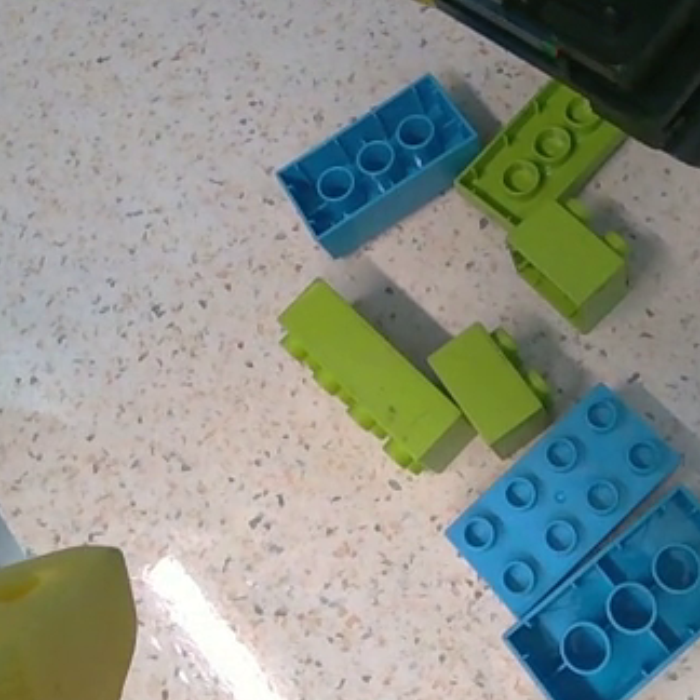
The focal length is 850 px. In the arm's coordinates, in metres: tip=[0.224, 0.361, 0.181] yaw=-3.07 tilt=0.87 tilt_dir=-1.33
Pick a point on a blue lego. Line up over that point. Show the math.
Blue lego: at (601, 461)
Spot straight below the gripper: (549, 610)
Error right in the picture ~ 0.017 m
Error up in the picture ~ 0.039 m
Picture right, in the arm's axes = (cos(yaw), sin(yaw)) = (cos(-3.07), sin(-3.07)) = (-0.997, -0.072)
Picture up, in the arm's axes = (-sin(yaw), cos(yaw)) = (0.072, -0.997)
Move = error right * picture right + error up * picture up = 0.017 * (-0.997, -0.072) + 0.039 * (0.072, -0.997) = (-0.014, -0.040) m
New position = tip + move = (0.224, 0.361) + (-0.014, -0.040) = (0.210, 0.321) m
Distance to move = sqrt((-0.014)**2 + (-0.040)**2) = 0.042 m
Lined up to begin with (within 0.02 m)? 0.042 >= 0.02, so no
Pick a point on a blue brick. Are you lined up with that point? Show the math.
Blue brick: at (405, 152)
Spot straight below the gripper: (549, 610)
Error right in the picture ~ -0.041 m
Error up in the picture ~ 0.146 m
Picture right, in the arm's axes = (cos(yaw), sin(yaw)) = (cos(-3.07), sin(-3.07)) = (-0.997, -0.072)
Picture up, in the arm's axes = (-sin(yaw), cos(yaw)) = (0.072, -0.997)
Move = error right * picture right + error up * picture up = -0.041 * (-0.997, -0.072) + 0.146 * (0.072, -0.997) = (0.051, -0.143) m
New position = tip + move = (0.224, 0.361) + (0.051, -0.143) = (0.275, 0.218) m
Distance to move = sqrt(0.051**2 + (-0.143)**2) = 0.152 m
Lined up (within 0.02 m)? 0.152 >= 0.02, so no
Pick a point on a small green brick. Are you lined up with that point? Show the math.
Small green brick: at (504, 396)
Spot straight below the gripper: (549, 610)
Error right in the picture ~ -0.008 m
Error up in the picture ~ 0.056 m
Picture right, in the arm's axes = (cos(yaw), sin(yaw)) = (cos(-3.07), sin(-3.07)) = (-0.997, -0.072)
Picture up, in the arm's axes = (-sin(yaw), cos(yaw)) = (0.072, -0.997)
Move = error right * picture right + error up * picture up = -0.008 * (-0.997, -0.072) + 0.056 * (0.072, -0.997) = (0.012, -0.055) m
New position = tip + move = (0.224, 0.361) + (0.012, -0.055) = (0.236, 0.306) m
Distance to move = sqrt(0.012**2 + (-0.055)**2) = 0.056 m
Lined up (within 0.02 m)? 0.056 >= 0.02, so no
